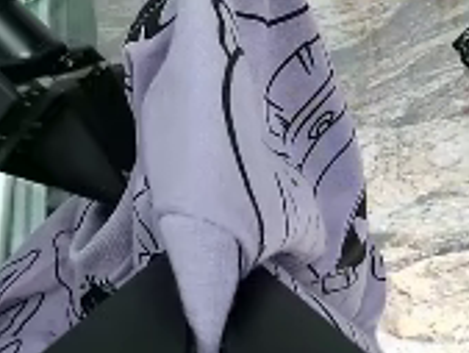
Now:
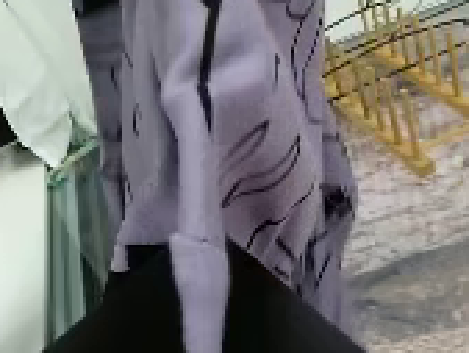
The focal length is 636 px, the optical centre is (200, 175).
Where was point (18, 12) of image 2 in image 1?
out of view
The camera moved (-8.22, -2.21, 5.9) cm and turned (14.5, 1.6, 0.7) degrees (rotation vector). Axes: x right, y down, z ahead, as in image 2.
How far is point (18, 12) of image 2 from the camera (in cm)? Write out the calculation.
In image 1: out of view, so can't triangulate
Depth: about 108.8 cm
